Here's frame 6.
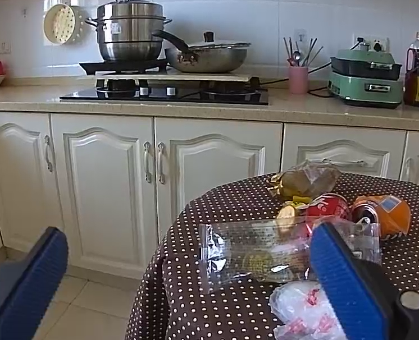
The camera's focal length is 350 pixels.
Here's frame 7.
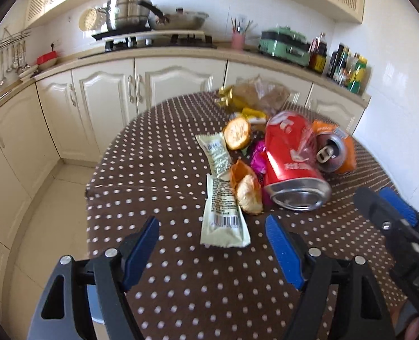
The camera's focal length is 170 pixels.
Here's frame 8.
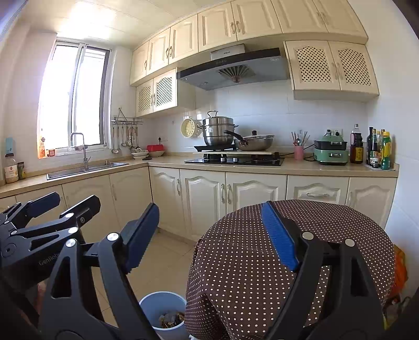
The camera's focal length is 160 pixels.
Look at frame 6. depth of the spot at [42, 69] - 1.73 meters
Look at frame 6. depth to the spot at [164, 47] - 1.42 meters
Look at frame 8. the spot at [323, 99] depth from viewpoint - 1.10 meters
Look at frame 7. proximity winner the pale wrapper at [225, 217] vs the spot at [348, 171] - The pale wrapper at [225, 217]
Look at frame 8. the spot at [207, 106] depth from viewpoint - 1.74 meters
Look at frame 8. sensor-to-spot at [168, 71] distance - 1.57 meters
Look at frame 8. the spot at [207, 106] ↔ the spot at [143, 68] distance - 0.94 meters
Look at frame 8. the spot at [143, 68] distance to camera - 1.63 meters
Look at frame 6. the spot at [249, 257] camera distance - 0.39 meters
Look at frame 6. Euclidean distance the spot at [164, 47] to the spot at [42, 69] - 0.81 meters
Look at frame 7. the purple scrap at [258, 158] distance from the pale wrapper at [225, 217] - 0.07 meters
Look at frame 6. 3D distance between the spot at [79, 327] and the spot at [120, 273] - 0.29 meters
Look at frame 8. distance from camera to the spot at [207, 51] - 1.19 meters
